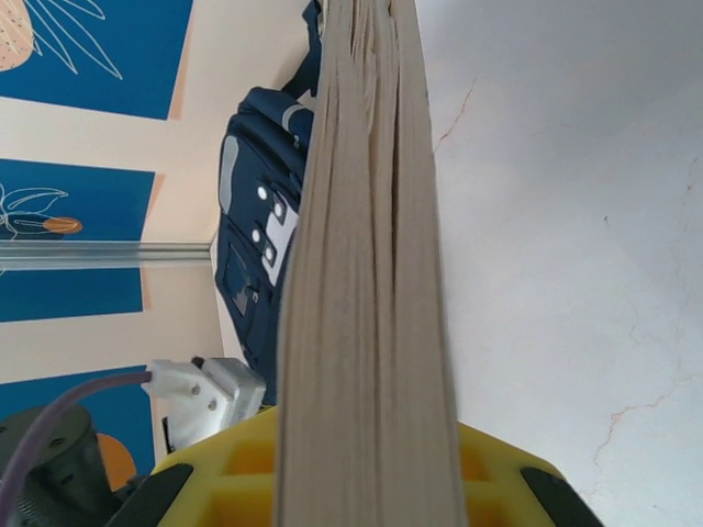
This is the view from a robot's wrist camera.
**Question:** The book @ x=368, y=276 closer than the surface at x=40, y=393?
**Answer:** yes

